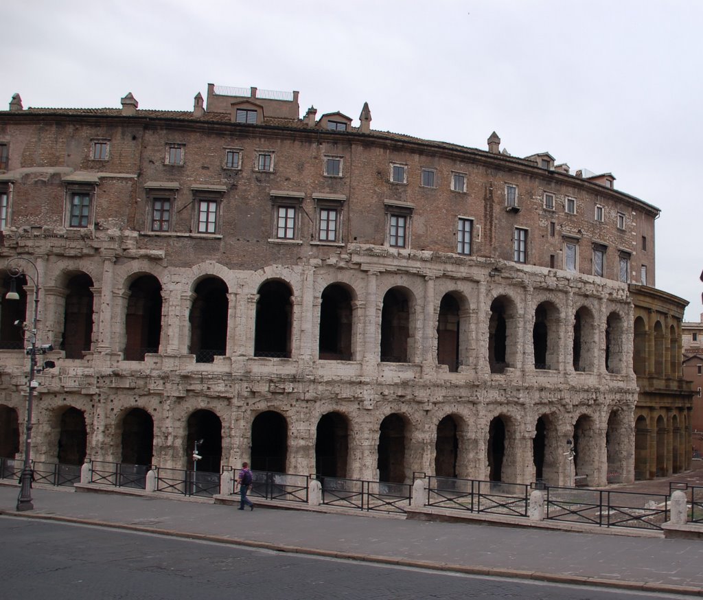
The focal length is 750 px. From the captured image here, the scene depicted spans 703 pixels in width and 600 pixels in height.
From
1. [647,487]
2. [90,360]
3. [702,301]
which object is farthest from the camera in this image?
[647,487]

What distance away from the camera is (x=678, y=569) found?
14.2 metres

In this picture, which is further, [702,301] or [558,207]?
[558,207]

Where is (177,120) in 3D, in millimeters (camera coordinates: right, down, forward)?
(-7630, -7870, 32844)

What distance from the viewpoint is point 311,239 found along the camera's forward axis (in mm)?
33094

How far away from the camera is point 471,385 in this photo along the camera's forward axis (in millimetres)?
34531

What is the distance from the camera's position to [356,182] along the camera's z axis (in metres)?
33.8

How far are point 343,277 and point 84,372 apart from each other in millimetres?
11825

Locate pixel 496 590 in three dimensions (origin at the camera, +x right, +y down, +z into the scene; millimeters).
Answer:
(2527, 5085, 13102)

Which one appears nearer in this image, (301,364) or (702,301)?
(702,301)

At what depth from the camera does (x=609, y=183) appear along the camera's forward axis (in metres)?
44.0

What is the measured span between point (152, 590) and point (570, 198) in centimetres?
3238

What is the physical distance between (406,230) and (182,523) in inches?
734

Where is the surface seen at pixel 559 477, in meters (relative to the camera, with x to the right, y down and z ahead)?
(10.38, 8.87, 37.44)

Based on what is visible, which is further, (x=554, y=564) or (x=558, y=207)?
(x=558, y=207)

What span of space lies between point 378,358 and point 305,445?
4.95m

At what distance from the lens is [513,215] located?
37.1 meters

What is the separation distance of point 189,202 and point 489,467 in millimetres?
18802

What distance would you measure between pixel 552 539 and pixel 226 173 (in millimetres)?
21904

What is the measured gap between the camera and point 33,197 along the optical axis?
3297cm

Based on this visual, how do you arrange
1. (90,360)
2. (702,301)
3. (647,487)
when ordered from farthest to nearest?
(647,487) → (90,360) → (702,301)

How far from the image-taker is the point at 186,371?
31766mm

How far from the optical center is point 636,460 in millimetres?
43906
